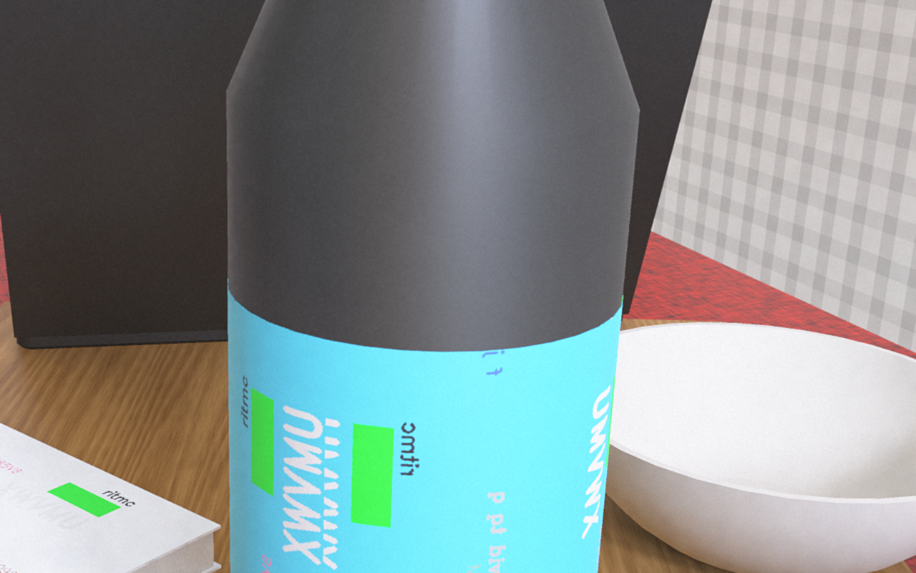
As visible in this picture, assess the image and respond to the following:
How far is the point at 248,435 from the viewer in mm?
228

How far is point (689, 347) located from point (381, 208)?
0.343 metres

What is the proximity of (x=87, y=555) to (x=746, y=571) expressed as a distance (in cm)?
21.5

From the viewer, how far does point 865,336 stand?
0.689m

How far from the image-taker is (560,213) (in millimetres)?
206

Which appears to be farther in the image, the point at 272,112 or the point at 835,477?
the point at 835,477

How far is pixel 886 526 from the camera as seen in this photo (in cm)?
38.2

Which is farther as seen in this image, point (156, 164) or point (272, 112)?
point (156, 164)

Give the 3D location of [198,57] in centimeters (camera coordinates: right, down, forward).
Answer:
(-11.0, -9.7, 53.0)

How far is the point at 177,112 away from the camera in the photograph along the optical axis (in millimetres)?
543

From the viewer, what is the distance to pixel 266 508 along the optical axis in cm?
22.7

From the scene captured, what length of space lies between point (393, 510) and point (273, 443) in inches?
0.99

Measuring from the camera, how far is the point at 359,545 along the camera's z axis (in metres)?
0.218

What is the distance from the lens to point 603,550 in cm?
44.6

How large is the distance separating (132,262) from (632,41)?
255 mm

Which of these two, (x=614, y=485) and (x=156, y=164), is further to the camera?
(x=156, y=164)

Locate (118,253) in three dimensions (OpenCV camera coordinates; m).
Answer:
(-0.159, -0.016, 0.581)
